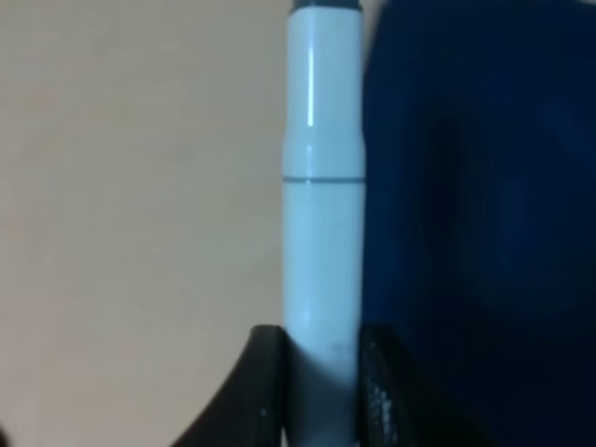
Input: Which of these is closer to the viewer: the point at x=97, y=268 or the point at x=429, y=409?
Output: point at x=429, y=409
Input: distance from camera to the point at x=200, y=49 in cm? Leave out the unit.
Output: 22.1
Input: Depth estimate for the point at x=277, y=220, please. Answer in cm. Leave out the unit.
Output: 23.1
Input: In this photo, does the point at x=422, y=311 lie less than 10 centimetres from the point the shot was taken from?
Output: Nope.
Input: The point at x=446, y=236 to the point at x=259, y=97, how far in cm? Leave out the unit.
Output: 9.2
